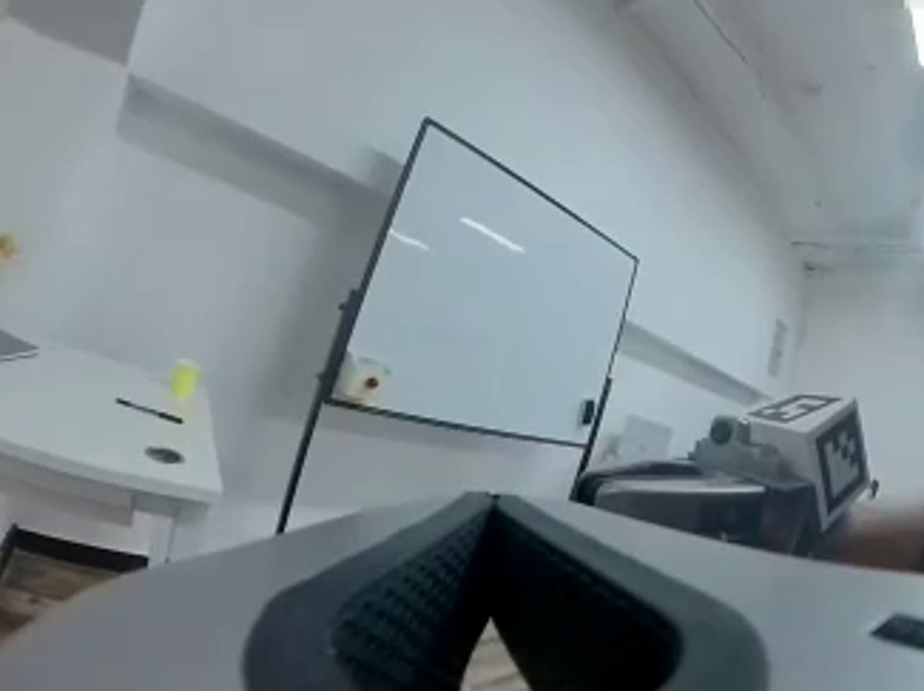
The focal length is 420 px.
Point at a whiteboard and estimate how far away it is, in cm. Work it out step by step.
Position in the image: (493, 308)
Edge pixels: (455, 424), (531, 189)
Span in pixels = sqrt((531 - 455)**2 + (424 - 189)**2) = 247 px
True span ~ 86.5 cm
Depth = focal length * true span / span in pixels = 420 * 86.5 / 247 = 147.1 cm
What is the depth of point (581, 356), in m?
1.746
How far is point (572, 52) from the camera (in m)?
1.850
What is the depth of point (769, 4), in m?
1.854
